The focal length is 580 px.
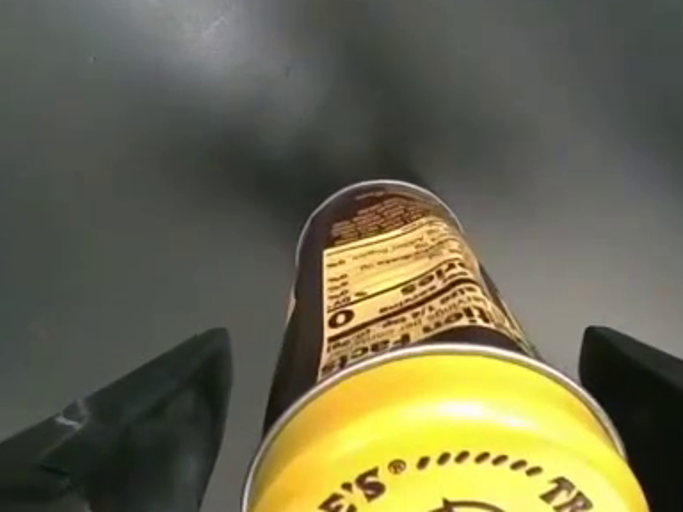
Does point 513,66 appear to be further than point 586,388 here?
Yes

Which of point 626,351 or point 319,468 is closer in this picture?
point 319,468

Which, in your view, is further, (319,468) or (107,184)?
(107,184)

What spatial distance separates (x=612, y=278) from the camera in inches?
6.41

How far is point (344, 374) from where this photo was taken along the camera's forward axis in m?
0.065

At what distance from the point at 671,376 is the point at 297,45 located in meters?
0.110

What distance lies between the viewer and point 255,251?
6.36 inches

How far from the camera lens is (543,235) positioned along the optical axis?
0.159m

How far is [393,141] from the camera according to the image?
0.496 ft

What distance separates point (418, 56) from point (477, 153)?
0.029 metres

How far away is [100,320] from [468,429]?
13.9 cm

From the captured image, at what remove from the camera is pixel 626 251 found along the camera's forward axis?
160 mm

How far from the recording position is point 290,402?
0.227 feet

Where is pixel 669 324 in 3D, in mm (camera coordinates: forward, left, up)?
(167, -98, -20)

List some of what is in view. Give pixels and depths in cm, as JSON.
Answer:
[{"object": "yellow lid", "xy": [449, 475], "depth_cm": 5.8}]

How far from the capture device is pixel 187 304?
16.7cm

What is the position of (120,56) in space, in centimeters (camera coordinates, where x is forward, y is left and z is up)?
(14.5, 5.5, 4.9)

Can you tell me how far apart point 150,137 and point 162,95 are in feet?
0.038
